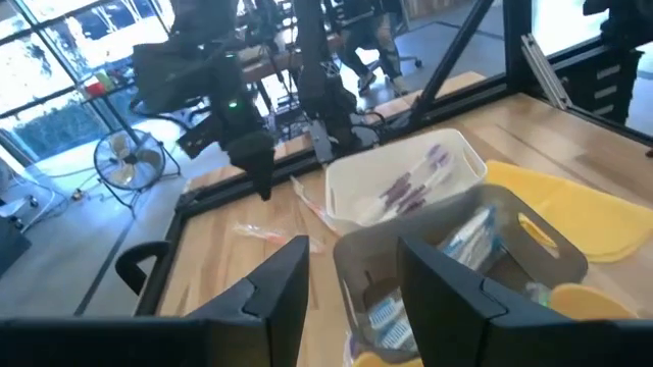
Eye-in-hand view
The distance from the camera to the surface at [61, 123] is 13.7 feet.
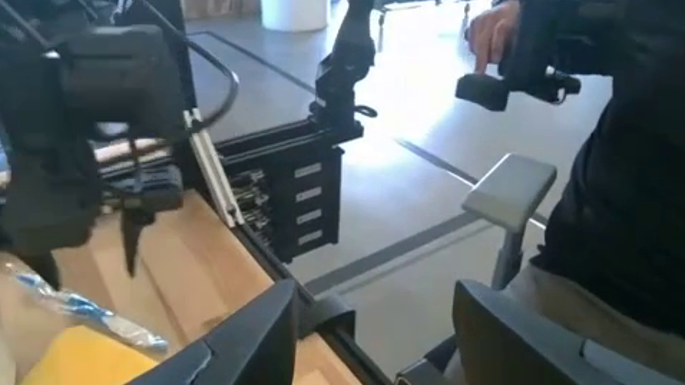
The distance from the camera to the surface at [456, 36] is 15.0 feet.
